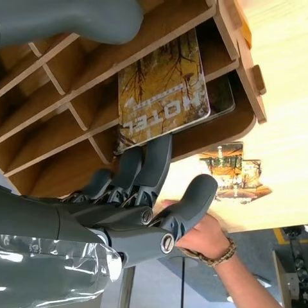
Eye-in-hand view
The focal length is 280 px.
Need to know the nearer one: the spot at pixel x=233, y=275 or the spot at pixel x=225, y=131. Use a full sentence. When the spot at pixel x=233, y=275 and the spot at pixel x=225, y=131 are compared by distance to the camera, the closer is the spot at pixel x=225, y=131.
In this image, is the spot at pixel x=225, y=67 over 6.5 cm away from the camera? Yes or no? yes
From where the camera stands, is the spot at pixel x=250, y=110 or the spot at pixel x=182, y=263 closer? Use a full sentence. For the spot at pixel x=250, y=110 versus the spot at pixel x=182, y=263, closer to the camera is the spot at pixel x=250, y=110.
